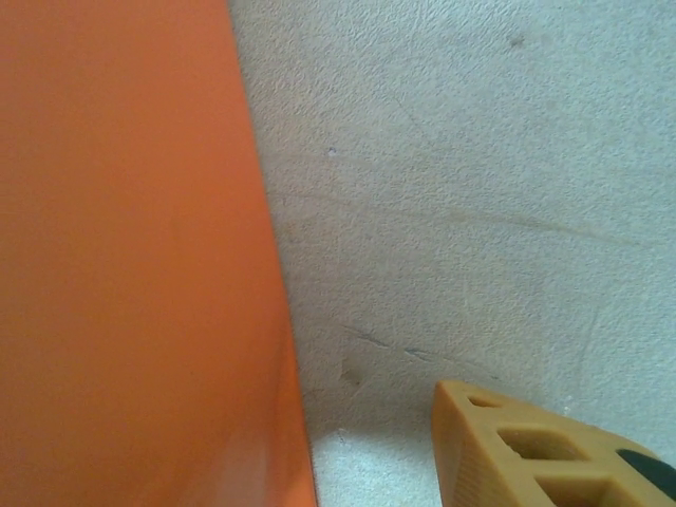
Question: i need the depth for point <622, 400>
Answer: 8.6 centimeters

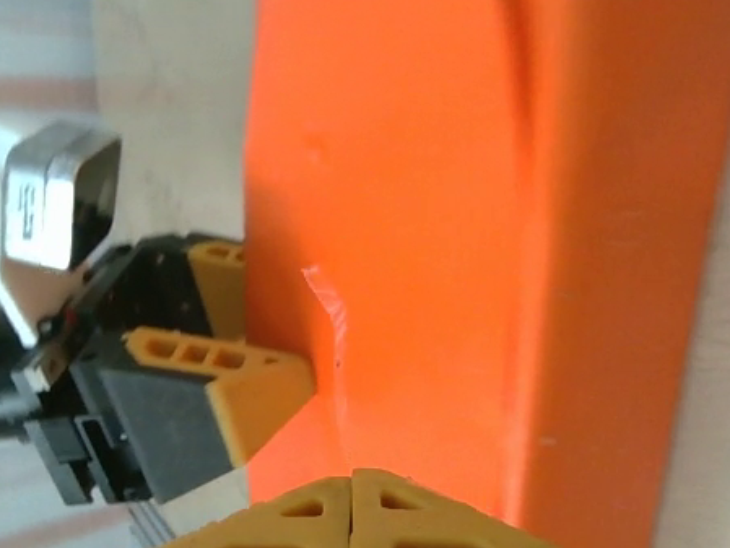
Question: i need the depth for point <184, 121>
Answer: 49.2 centimeters

